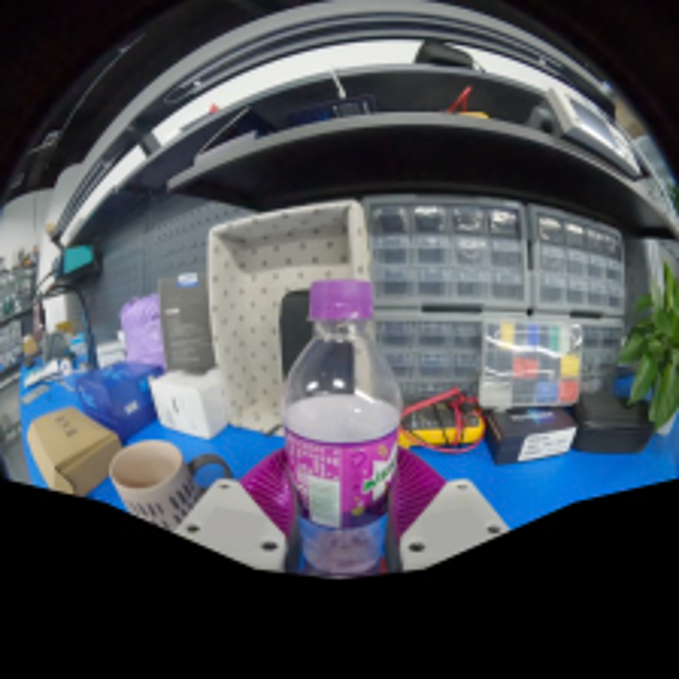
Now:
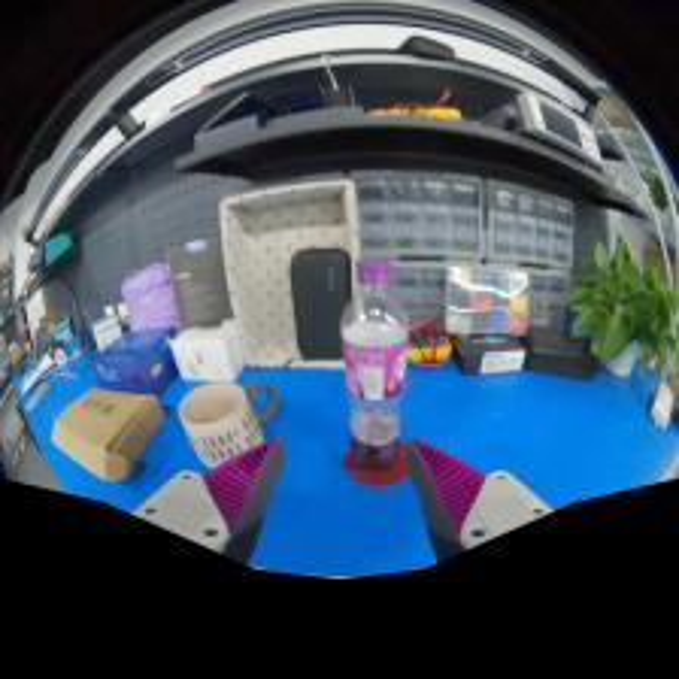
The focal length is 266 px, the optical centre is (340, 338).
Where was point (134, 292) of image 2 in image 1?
[129, 321]
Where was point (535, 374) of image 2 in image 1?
[584, 454]
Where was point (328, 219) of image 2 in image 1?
[334, 256]
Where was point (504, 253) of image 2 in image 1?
[553, 300]
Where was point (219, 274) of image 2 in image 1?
[210, 314]
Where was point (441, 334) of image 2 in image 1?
[471, 409]
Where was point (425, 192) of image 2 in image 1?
[456, 222]
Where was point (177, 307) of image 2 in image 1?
[164, 345]
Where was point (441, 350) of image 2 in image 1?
[469, 430]
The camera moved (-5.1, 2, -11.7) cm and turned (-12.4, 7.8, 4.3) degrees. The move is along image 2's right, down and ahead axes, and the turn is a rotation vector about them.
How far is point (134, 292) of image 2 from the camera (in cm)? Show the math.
In image 1: (129, 321)
Lens distortion: too large to triangulate
Depth by eye ≈ 51.5 cm
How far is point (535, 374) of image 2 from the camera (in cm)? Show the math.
In image 1: (584, 454)
Lens distortion: too large to triangulate
Depth by eye ≈ 42.8 cm
